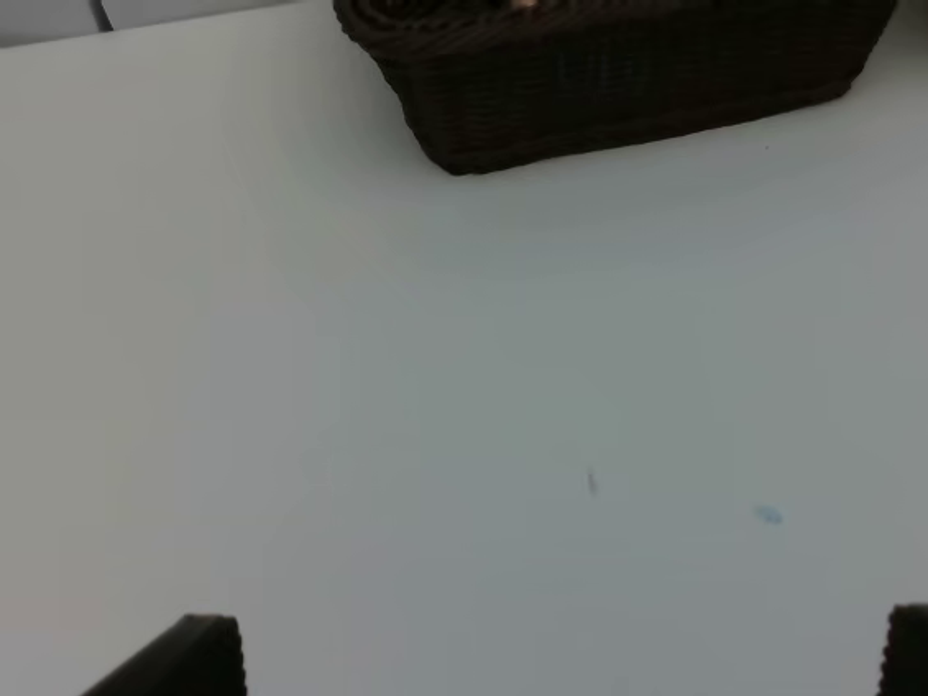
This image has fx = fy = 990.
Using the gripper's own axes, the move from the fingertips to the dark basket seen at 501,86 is 1.6 centimetres left, 2.9 centimetres up and 36.2 centimetres forward.
